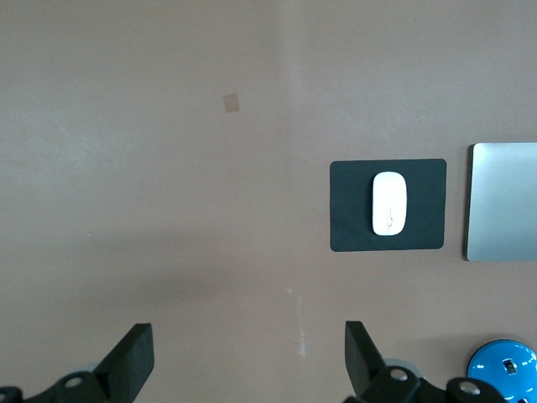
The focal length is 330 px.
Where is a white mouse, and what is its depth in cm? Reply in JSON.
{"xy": [388, 184], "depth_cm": 56.7}
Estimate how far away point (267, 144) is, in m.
0.561
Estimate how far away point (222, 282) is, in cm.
59.4
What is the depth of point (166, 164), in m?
0.564
